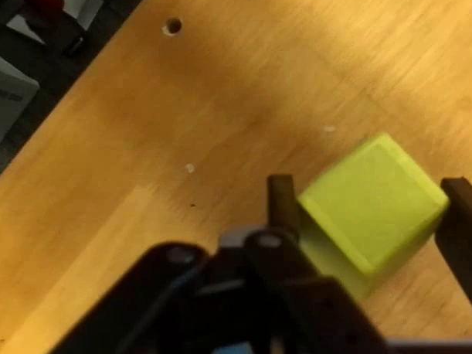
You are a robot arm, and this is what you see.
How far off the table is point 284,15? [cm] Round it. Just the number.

0

